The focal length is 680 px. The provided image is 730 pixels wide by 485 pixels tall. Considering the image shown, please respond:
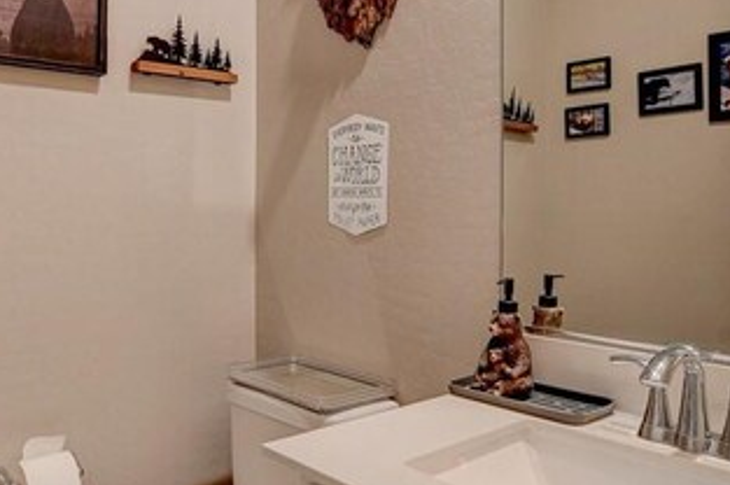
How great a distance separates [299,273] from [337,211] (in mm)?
224

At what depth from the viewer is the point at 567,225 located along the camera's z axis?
138 cm

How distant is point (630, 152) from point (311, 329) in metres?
0.88

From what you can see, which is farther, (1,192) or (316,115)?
(316,115)

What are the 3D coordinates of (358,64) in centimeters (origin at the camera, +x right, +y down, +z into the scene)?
(-3, -43, 165)

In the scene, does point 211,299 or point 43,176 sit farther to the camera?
point 211,299

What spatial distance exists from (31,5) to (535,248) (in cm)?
121

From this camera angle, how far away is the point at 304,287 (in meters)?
1.81

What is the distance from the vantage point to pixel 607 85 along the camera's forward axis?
1.33m

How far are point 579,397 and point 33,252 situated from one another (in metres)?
1.18

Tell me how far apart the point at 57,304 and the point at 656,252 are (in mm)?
1254

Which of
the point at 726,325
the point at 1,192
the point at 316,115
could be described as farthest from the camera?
the point at 316,115

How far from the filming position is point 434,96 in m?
1.50

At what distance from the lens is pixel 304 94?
5.84ft

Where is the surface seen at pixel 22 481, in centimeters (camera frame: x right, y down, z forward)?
(-76, 53, 141)

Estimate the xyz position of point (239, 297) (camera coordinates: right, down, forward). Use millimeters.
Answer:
(-368, 155, 1907)

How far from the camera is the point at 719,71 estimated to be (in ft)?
3.91

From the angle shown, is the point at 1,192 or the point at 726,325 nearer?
the point at 726,325

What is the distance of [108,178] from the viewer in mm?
1598

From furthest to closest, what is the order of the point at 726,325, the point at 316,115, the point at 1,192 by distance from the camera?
the point at 316,115 → the point at 1,192 → the point at 726,325

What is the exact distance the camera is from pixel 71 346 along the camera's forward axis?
5.09 ft

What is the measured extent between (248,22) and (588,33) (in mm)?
953

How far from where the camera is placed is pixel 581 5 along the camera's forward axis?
1351mm
